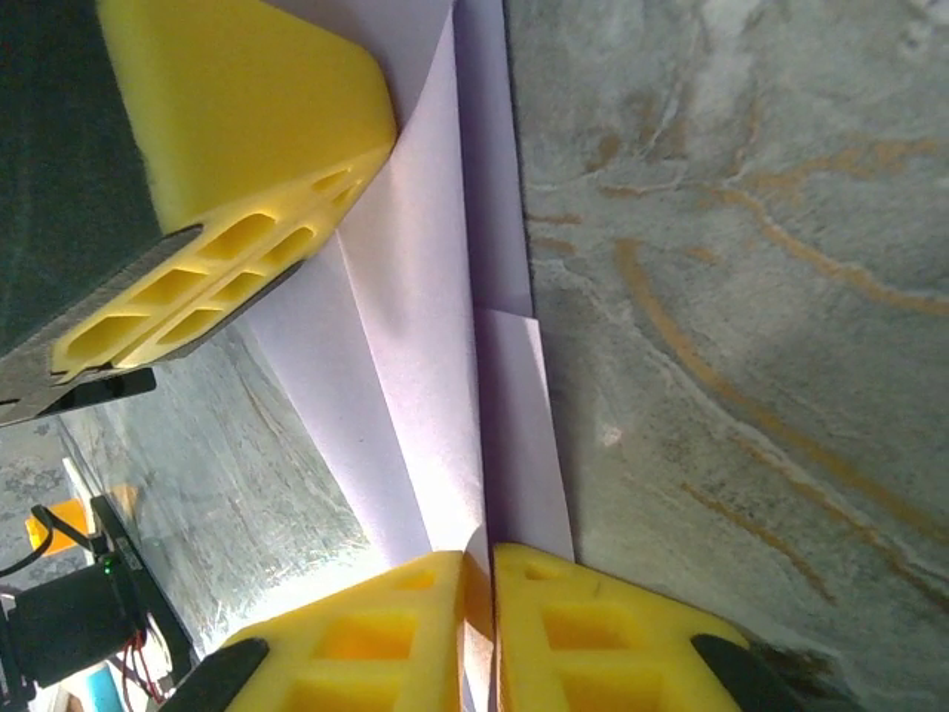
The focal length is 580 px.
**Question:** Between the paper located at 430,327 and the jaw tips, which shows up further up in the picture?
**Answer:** the paper located at 430,327

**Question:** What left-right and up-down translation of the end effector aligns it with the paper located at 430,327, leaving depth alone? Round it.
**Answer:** 1 centimetre left; 4 centimetres up

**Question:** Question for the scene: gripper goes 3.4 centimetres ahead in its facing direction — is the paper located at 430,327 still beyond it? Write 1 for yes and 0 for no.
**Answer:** 0

